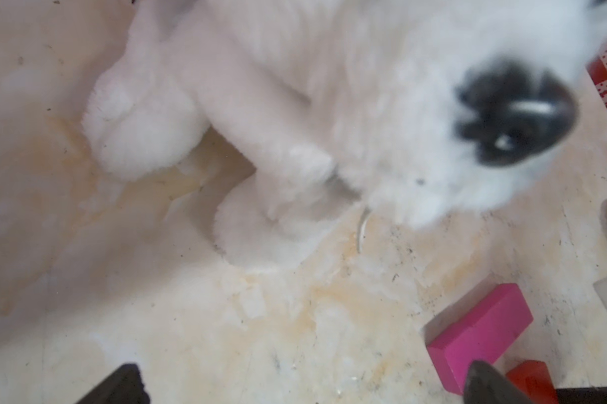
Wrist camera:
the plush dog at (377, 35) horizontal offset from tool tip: Right 0.012 meters.
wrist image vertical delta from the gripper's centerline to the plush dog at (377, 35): Up 0.085 meters.
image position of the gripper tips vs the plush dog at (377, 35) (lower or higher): Lower.
